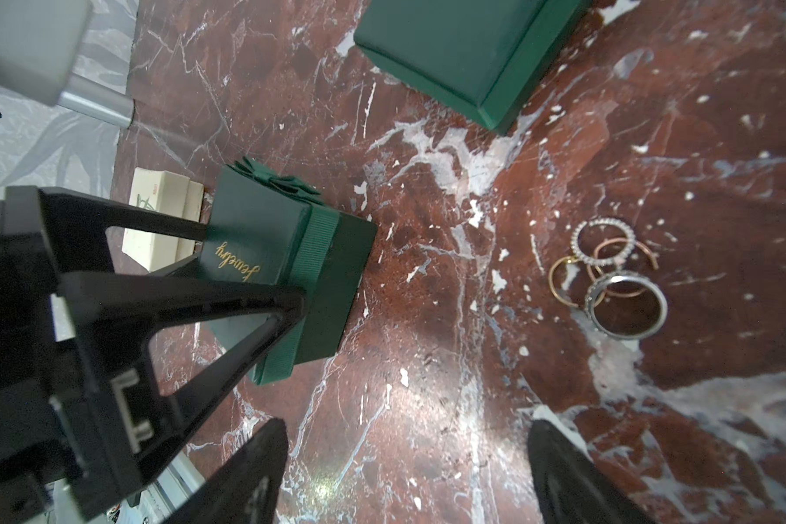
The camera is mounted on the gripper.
**Alignment to the small cream box seen at (170,191), two components please: lateral and vertical. Reply in plain English.**
Go 22.3 centimetres to the left and 2.1 centimetres up.

**The lift-off lid box seen at (323,291): how far above or below the gripper axis, as the wrist camera sees it? Reply in plain English.**
Estimate: 0.7 centimetres up.

**5 centimetres forward along the gripper axis — would that still leave it short of the lift-off lid box seen at (323,291)? True or false?**
True.

**Tell me how far into the scene the small cream box seen at (170,191) sits, measured from the camera. Reply in plain English.**
About 27.8 centimetres from the camera.

**The lift-off lid box seen at (323,291), left of the hand or right of it? Reply in plain English.**
Left!

